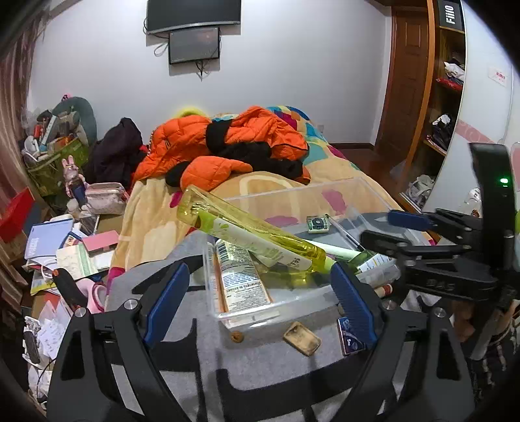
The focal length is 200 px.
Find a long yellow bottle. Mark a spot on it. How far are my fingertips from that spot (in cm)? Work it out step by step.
Where the fingertips would meet: pixel (259, 261), depth ≈ 13.1 cm
Long yellow bottle: pixel (201, 210), depth ≈ 18.9 cm
Forward = object depth - fingertip depth = 18.9 - 13.1 = 5.8 cm
Right of the fingertips ≈ -5.7 cm
Down from the fingertips ≈ -3.4 cm
Distance = √(forward² + right² + down²) = √(5.8² + (-5.7)² + (-3.4)²) = 8.8 cm
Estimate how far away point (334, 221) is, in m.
0.32
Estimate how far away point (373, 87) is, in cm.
173.0
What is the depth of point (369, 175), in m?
1.74
